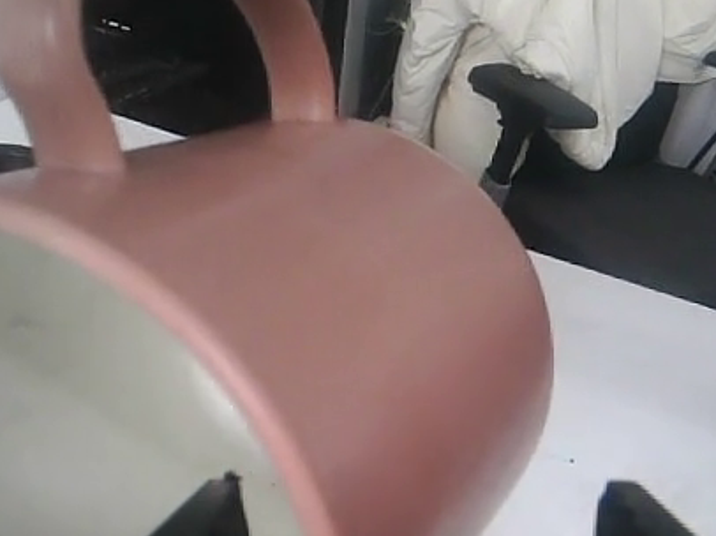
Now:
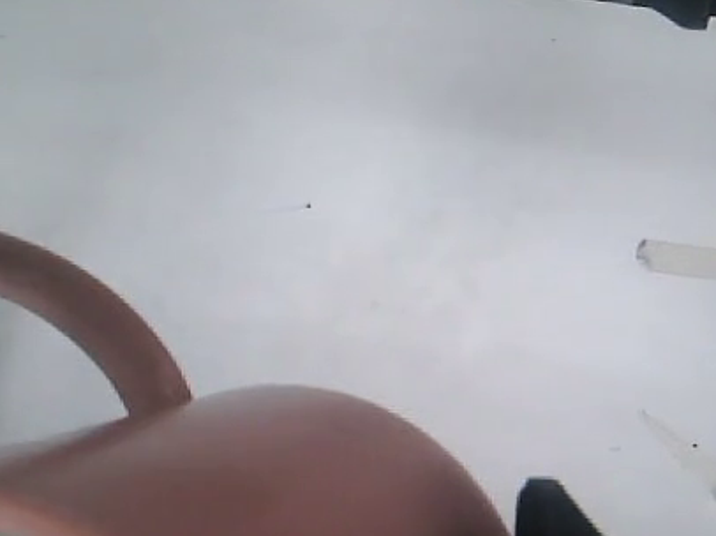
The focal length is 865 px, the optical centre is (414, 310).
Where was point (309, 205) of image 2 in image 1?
[572, 460]
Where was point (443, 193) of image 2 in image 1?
[696, 476]
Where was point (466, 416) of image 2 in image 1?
out of view
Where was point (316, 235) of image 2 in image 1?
[580, 484]
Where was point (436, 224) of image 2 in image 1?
[690, 502]
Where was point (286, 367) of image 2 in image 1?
out of view
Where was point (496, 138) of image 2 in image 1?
out of view
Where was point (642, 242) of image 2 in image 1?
out of view
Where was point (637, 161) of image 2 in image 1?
out of view
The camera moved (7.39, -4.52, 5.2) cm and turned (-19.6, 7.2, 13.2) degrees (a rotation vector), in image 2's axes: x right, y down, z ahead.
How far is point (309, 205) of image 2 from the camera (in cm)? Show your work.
Match in image 1: (572, 460)
Lens distortion: small
With the camera's turn undone = (572, 460) rotated by (19.6, -7.2, -13.2) degrees = (458, 136)
Disparity in x = 458 - 309 = 149 px
Pixels from centre = 458 - 414 = 44 px
Depth = (focal length · move right - pixels from centre · move ahead) / disparity = (865 · 7.39 - 44 · 5.2) / 149 = (6392.35 - 228.8) / 149 = 6163.55 / 149 = 41.4 cm
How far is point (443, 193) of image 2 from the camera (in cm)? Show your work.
Match in image 1: (696, 476)
Lens distortion: small
With the camera's turn undone = (696, 476) rotated by (19.6, -7.2, -13.2) degrees = (577, 124)
Disparity in x = 577 - 443 = 134 px
Pixels from centre = 577 - 414 = 163 px
Depth = (focal length · move right - pixels from centre · move ahead) / disparity = (865 · 7.39 - 163 · 5.2) / 134 = (6392.35 - 847.6) / 134 = 5544.75 / 134 = 41.4 cm
